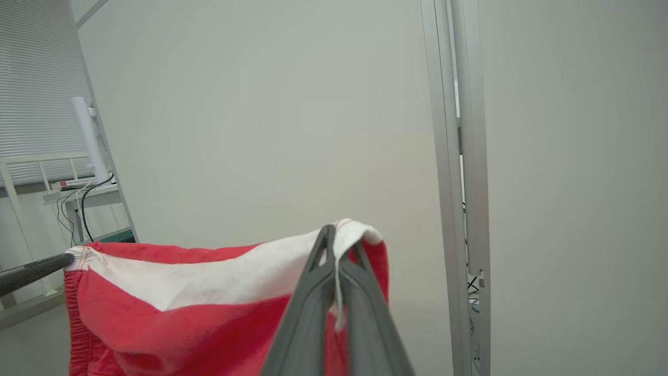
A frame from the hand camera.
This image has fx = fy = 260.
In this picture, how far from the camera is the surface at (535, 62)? Maybe 330 millimeters.
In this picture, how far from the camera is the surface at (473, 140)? Maybe 389 millimeters.
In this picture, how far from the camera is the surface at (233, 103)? Maybe 527 millimeters.
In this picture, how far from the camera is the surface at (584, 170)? Maybe 335 millimeters.
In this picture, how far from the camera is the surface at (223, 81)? Maybe 521 millimeters.
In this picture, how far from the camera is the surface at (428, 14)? Maybe 369 millimeters.
